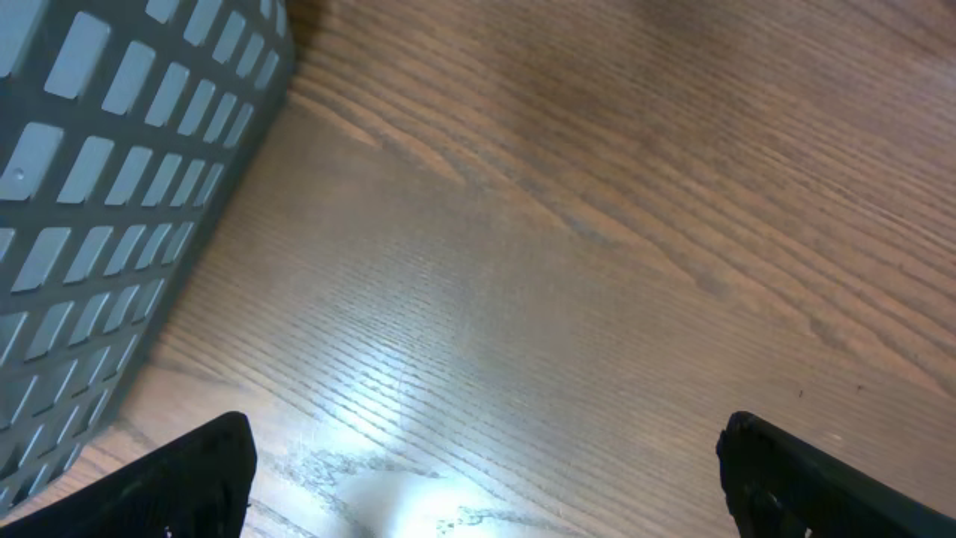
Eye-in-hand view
- how much to nudge the hand left or right for the grey slatted basket near [144, 81]
- 12.3 cm left
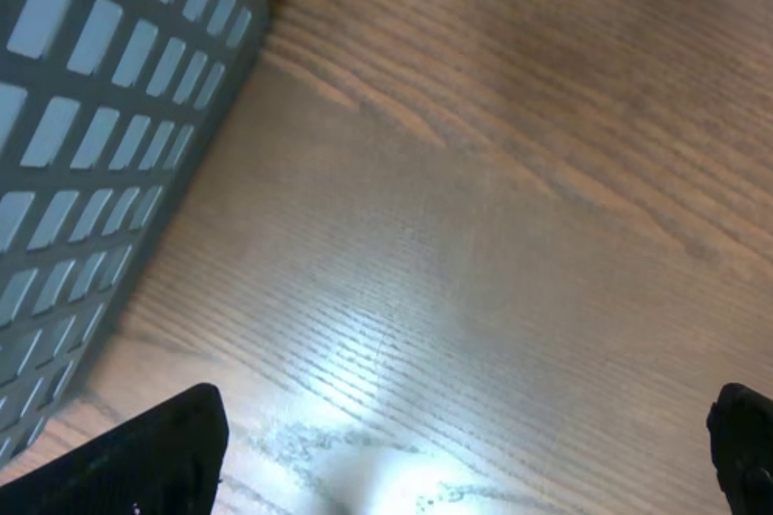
- how much to nudge the hand left or right for the grey slatted basket near [111, 39]
- 12.3 cm left
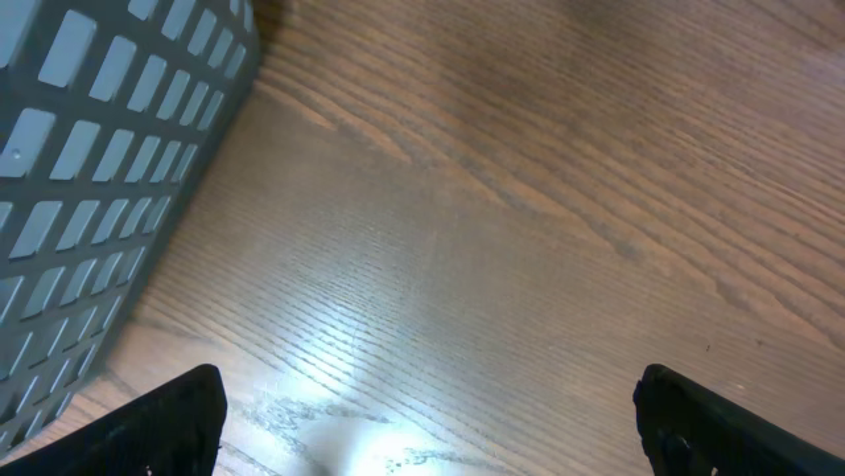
- how much to nudge the hand left or right for the grey slatted basket near [127, 72]
- 12.4 cm left
